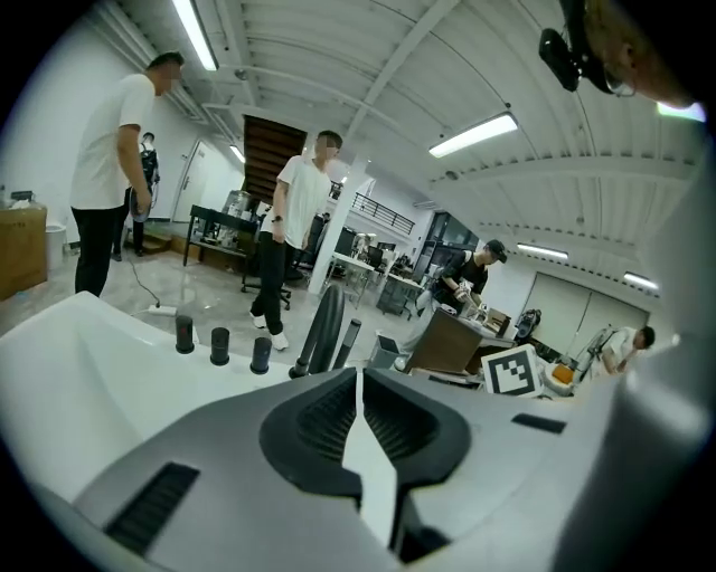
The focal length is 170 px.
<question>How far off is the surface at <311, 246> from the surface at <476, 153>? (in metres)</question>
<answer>3.09</answer>
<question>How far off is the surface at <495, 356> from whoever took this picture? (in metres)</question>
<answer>0.17</answer>
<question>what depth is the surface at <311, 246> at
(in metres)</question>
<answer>3.09</answer>
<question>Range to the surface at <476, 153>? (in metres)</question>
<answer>1.71</answer>
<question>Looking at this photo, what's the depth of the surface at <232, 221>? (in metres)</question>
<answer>1.92</answer>
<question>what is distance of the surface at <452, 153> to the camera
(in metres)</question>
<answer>1.96</answer>
